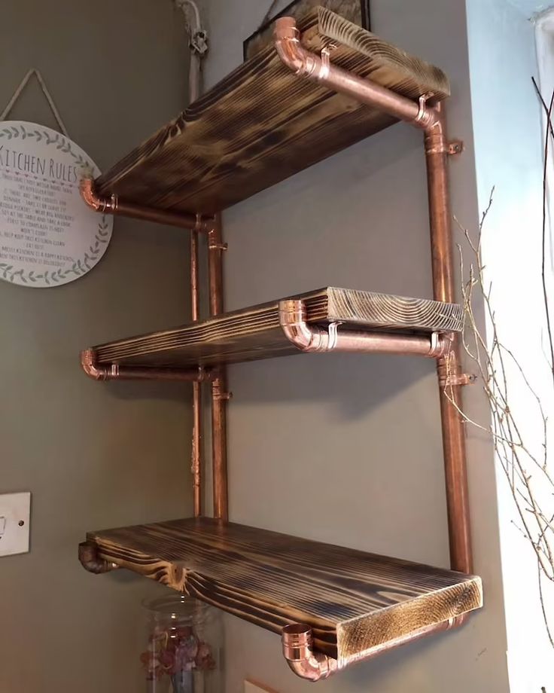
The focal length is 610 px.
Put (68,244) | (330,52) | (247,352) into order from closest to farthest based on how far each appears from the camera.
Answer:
(330,52)
(247,352)
(68,244)

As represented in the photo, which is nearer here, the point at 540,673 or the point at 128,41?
the point at 540,673

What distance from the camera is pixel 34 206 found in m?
1.09

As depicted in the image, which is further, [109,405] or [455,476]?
[109,405]

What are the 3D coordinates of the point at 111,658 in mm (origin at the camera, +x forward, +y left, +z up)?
(1084, 292, -552)

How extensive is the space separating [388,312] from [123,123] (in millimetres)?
811

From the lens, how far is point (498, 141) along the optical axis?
0.79m

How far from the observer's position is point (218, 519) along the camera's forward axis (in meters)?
1.14

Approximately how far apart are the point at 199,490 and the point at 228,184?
578 millimetres

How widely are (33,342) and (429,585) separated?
2.48 feet

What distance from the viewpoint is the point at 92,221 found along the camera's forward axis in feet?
3.77

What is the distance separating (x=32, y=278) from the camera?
106cm

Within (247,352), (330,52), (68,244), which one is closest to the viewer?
(330,52)

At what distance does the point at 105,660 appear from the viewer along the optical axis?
3.53 feet

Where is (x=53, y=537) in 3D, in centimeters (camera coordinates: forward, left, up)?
(105, 38, -33)

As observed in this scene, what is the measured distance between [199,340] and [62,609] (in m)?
0.59

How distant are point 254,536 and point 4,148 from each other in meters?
0.78

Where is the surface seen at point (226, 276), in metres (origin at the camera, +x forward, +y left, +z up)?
(1.19, 0.10, 0.14)

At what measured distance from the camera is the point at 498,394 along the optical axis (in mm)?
727

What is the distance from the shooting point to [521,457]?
75cm

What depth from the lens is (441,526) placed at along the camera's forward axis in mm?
769

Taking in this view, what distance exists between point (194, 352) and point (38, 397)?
34cm

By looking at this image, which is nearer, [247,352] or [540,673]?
[540,673]
